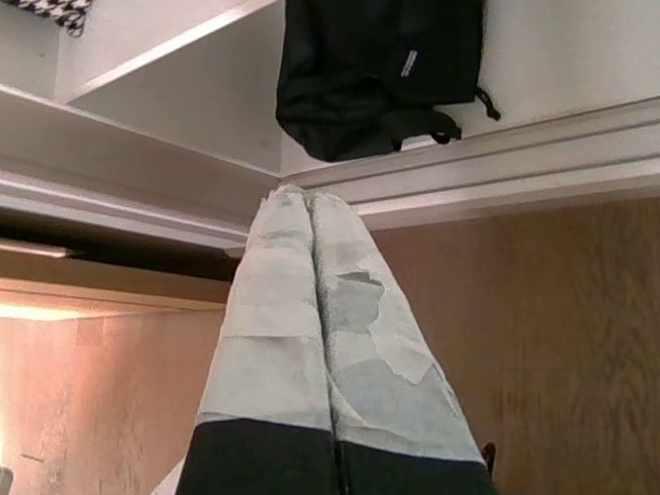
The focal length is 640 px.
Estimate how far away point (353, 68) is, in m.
1.01
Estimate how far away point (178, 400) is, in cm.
142.2
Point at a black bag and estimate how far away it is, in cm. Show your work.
Location: (386, 24)
Opposite edges: (285, 37), (482, 35)
Span in the image = sqrt((482 - 285)^2 + (37 - 35)^2) = 197 px
True span: about 31.2 cm
Distance = focal length * true span / span in the image = 640 * 31.2 / 197 = 101.4 cm
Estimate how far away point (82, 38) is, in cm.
84.1
